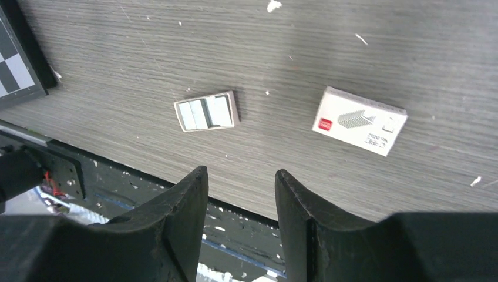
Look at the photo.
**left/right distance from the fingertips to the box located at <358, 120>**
Estimate: 0.079 meters right.

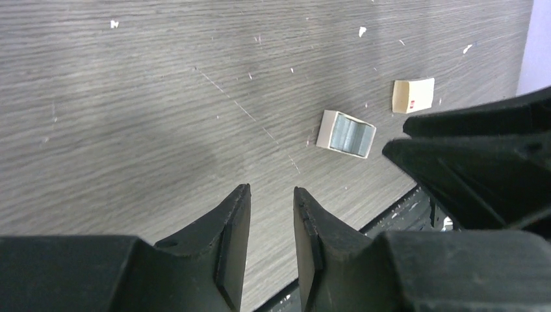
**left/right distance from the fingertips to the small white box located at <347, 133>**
Estimate: 0.061 meters right.

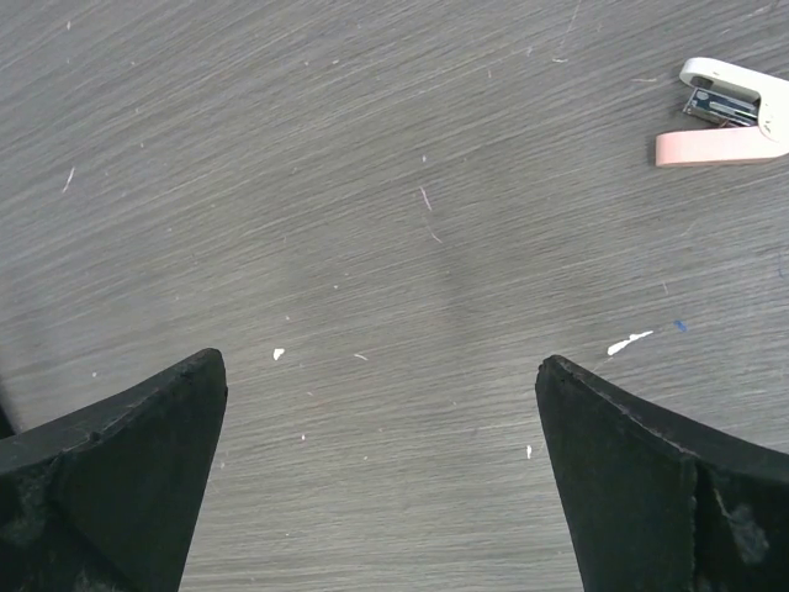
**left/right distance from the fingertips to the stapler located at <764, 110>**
Estimate: 0.182 meters right.

